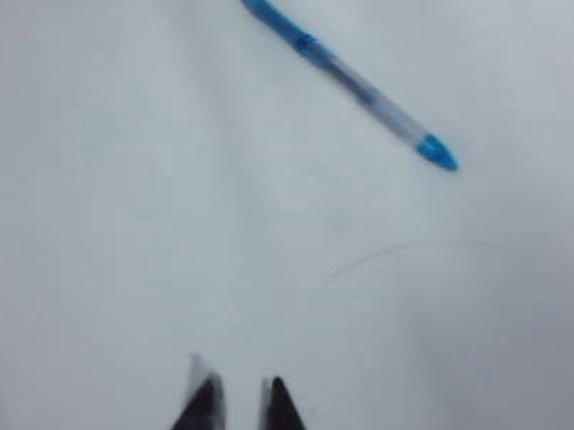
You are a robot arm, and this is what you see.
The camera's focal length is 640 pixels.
**Question:** Measure the gap from the fingertips to the pen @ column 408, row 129. Use inches. Digits only.
**Answer:** 8.0

